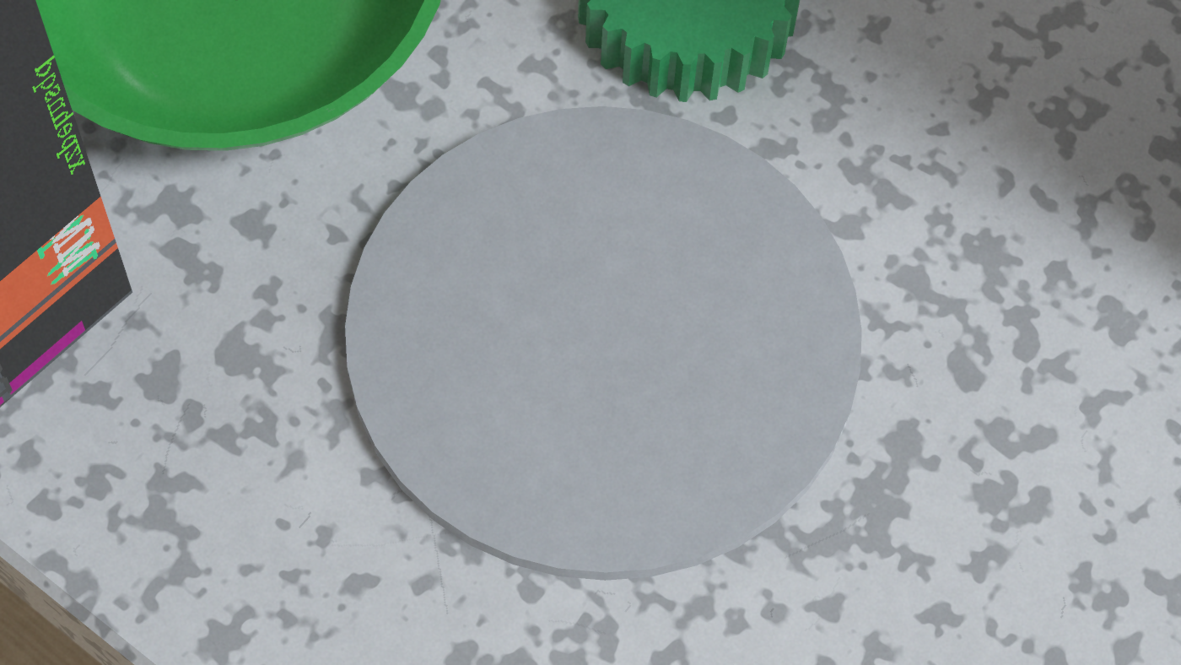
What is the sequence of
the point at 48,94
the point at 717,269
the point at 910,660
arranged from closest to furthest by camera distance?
the point at 48,94 → the point at 910,660 → the point at 717,269

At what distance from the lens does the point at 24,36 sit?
0.35m

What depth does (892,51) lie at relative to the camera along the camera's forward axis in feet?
1.51

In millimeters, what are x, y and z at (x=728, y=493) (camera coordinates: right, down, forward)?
(24, 28, 414)

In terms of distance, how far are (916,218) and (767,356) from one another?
4.3cm

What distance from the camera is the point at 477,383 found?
1.386 feet

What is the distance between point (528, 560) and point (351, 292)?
2.41 inches

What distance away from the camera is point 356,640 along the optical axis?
40.5 centimetres

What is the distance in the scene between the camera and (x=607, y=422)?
0.42m

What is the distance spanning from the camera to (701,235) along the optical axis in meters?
0.44

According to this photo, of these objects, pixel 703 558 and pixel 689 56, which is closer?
pixel 703 558

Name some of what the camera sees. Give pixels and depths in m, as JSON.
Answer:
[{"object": "coaster", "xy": [603, 343], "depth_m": 0.426}]

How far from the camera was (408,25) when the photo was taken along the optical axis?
436 millimetres

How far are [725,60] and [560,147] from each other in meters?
0.04

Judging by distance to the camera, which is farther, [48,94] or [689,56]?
[689,56]

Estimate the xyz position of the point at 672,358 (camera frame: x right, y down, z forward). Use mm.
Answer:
(15, 5, 425)

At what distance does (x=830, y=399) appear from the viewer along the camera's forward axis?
1.387 ft

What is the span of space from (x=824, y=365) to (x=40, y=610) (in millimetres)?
150
